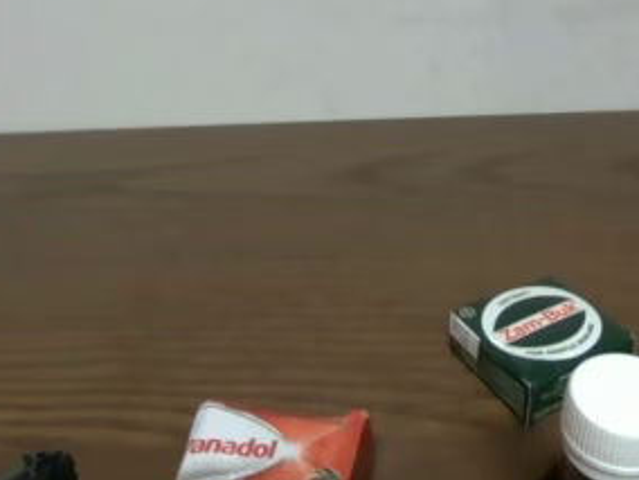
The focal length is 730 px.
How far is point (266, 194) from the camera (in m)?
0.524
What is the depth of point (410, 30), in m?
0.590
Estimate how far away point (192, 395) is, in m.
0.352
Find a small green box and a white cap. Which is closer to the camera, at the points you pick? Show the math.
Small green box: at (527, 334), depth ≈ 34.0 cm
White cap: at (622, 415), depth ≈ 18.2 cm
Depths: 18.2 < 34.0
Answer: white cap
